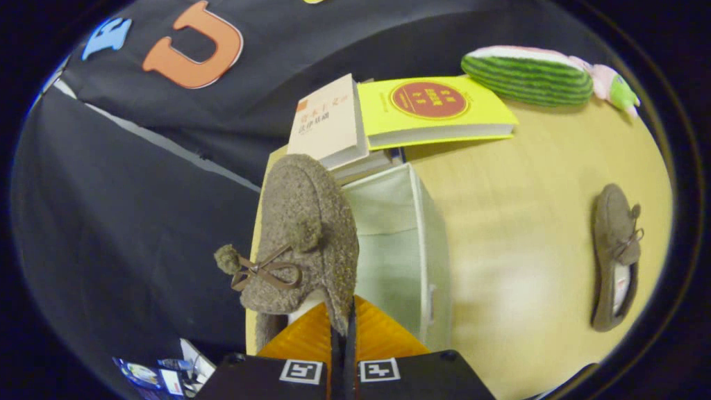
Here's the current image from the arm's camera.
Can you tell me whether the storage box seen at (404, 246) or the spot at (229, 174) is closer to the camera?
the storage box seen at (404, 246)
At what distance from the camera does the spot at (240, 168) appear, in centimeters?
about 87.4 cm
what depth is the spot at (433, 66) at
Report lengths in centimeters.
about 49.7 cm
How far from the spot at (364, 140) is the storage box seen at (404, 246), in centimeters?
about 20.9 cm
